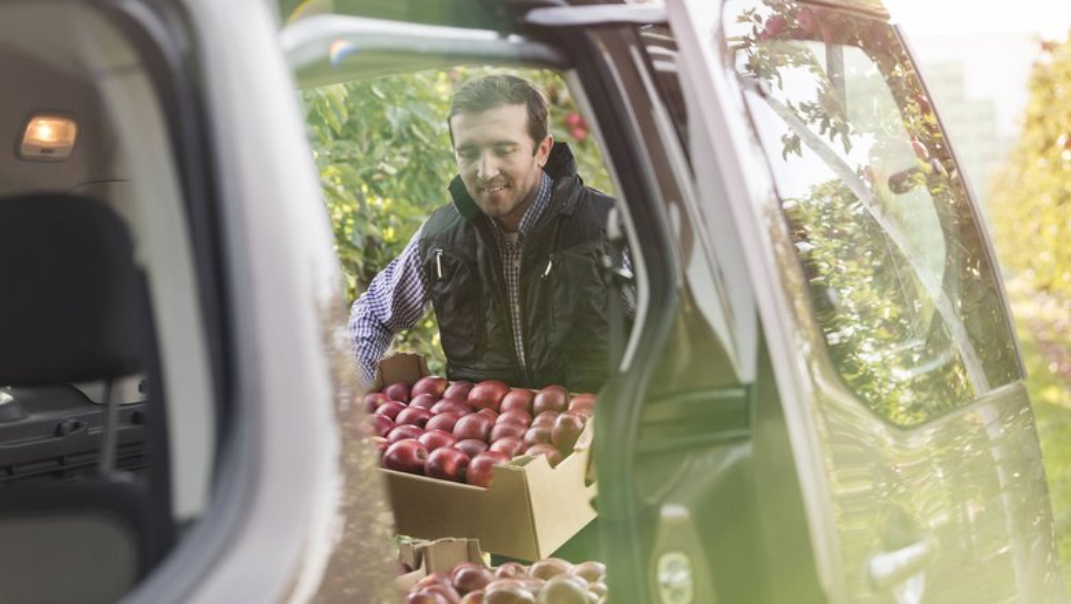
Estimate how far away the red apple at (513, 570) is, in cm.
247.9
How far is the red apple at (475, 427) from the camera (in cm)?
288.1
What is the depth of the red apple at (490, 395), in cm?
288.2
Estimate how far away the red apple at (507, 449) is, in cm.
280.9
